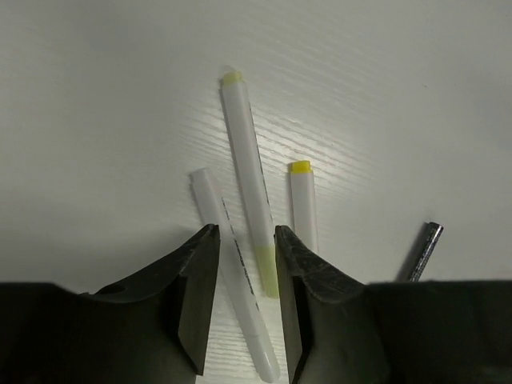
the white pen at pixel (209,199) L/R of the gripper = left
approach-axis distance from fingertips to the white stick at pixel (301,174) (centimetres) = 4
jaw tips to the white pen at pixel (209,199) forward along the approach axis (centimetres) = 2
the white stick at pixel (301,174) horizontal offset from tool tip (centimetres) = right 3
